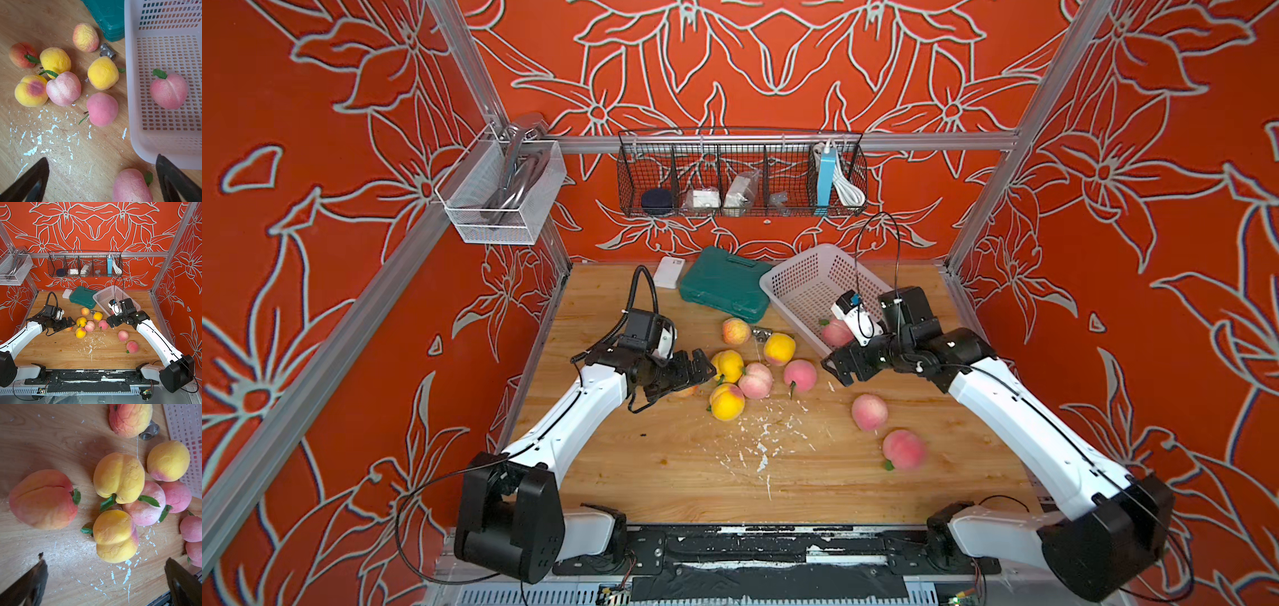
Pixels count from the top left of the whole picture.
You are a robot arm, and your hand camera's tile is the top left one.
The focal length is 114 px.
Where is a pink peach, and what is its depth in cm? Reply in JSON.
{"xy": [131, 185], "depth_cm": 20.8}
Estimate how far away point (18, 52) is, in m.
0.305
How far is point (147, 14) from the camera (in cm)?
30.5
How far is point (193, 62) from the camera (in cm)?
31.8
